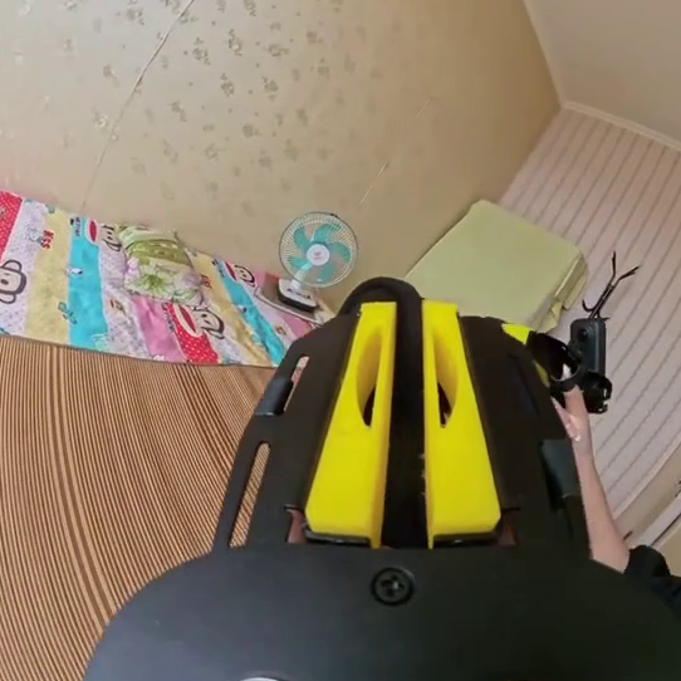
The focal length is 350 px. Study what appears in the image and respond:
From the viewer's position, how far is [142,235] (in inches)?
51.76

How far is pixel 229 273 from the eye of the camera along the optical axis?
1654 mm

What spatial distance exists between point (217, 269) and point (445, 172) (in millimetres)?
1572

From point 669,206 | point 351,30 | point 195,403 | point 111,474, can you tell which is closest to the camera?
point 111,474

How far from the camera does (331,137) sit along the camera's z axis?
5.263ft

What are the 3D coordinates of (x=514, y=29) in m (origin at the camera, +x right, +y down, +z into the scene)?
(1.063, -2.082, 1.597)

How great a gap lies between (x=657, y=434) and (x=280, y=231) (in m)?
2.749

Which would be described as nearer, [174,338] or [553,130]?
[174,338]

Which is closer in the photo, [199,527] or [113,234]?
[199,527]

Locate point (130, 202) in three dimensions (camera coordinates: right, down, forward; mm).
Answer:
(-911, -546, 1317)

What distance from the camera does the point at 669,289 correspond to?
1801 millimetres

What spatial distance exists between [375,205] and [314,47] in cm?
96.6

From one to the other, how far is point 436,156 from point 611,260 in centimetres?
153.9

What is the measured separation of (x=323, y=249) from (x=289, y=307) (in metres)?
0.326

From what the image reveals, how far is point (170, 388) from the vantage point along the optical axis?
90.1cm

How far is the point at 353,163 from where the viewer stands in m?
1.762

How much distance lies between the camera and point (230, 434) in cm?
89.8

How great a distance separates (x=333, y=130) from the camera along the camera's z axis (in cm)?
158.1

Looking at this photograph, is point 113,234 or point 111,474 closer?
point 111,474

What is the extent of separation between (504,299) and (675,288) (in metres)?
1.339

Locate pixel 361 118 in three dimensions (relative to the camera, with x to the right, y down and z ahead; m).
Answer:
(0.068, -1.127, 1.605)

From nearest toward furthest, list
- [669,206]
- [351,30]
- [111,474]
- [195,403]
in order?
1. [111,474]
2. [195,403]
3. [351,30]
4. [669,206]

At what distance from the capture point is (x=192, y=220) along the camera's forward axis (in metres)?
1.514
